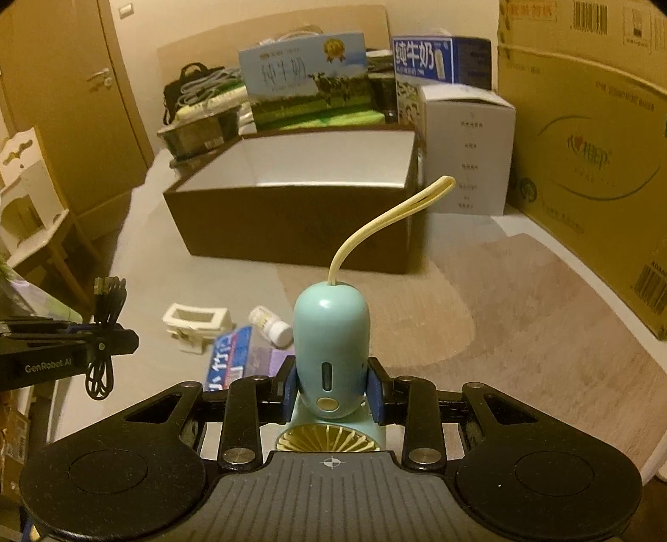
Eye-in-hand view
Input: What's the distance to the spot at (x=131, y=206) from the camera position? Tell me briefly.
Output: The spot at (x=131, y=206) sits about 28.1 inches away.
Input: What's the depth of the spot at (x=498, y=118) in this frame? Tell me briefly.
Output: 14.2 inches from the camera.
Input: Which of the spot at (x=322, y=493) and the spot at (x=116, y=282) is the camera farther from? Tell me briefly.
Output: Looks like the spot at (x=116, y=282).
